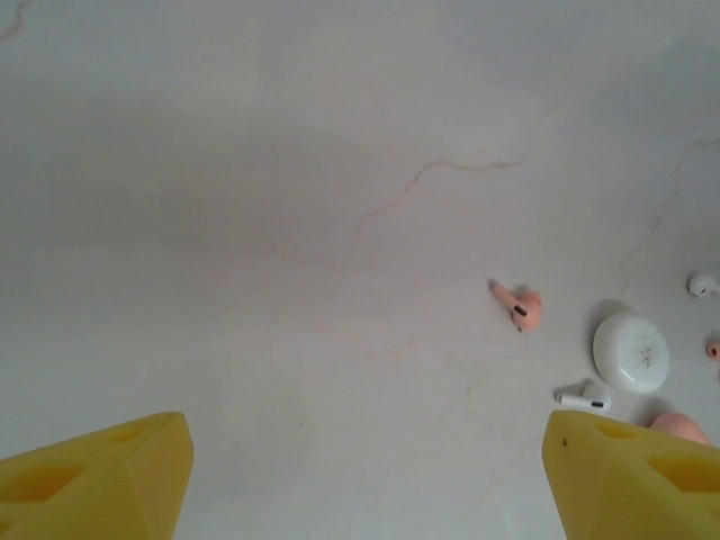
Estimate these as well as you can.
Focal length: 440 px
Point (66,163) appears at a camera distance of 19.5 cm.
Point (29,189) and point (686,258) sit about 40.4 cm from each other.
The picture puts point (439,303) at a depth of 24.3 cm.
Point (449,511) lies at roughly 21.9 cm from the camera.
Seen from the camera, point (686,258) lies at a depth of 32.0 cm.
